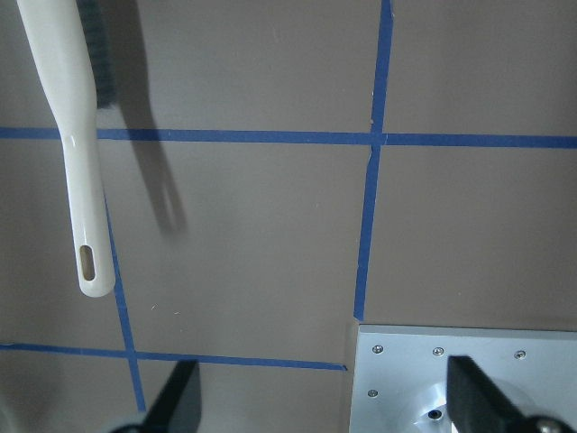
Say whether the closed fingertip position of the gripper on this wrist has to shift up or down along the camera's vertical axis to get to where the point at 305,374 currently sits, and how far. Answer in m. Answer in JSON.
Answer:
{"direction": "down", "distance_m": 0.115}

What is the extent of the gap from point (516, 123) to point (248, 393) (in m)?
0.38

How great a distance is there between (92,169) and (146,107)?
0.239 ft

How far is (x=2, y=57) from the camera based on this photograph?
1.098 feet

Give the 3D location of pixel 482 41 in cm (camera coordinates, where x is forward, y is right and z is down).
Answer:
(30.6, 13.9, -12.7)

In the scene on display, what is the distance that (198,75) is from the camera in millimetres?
330

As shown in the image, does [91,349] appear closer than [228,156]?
No

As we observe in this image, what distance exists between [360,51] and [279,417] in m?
0.40

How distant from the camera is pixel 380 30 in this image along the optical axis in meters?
0.31

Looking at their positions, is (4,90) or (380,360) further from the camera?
(380,360)

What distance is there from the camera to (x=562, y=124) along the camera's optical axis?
0.33 metres

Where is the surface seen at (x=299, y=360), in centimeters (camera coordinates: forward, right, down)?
(44.5, 0.6, 15.7)

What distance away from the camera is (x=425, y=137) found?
338 mm

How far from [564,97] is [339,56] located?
176 millimetres

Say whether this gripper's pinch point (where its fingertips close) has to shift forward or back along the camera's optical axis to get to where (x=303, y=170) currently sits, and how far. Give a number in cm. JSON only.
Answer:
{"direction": "forward", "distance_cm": 19.8}

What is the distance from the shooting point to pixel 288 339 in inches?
17.09

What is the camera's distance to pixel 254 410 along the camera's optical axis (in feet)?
1.58

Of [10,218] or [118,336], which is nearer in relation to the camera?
[10,218]

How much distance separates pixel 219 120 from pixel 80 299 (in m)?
0.25

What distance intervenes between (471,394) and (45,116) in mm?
375

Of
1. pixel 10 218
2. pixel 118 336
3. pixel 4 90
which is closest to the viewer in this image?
pixel 4 90

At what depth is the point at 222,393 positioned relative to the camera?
1.551ft

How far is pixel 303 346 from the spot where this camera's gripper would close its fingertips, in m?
0.29

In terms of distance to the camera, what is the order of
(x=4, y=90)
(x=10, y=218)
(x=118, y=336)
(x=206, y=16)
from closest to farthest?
(x=206, y=16) < (x=4, y=90) < (x=10, y=218) < (x=118, y=336)

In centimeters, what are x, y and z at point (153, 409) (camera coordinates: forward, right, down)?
(11.2, -3.8, 5.3)

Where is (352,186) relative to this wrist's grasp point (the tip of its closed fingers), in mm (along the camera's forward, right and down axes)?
(200, 39, -84)

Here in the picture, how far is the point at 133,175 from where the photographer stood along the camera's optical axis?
369 millimetres
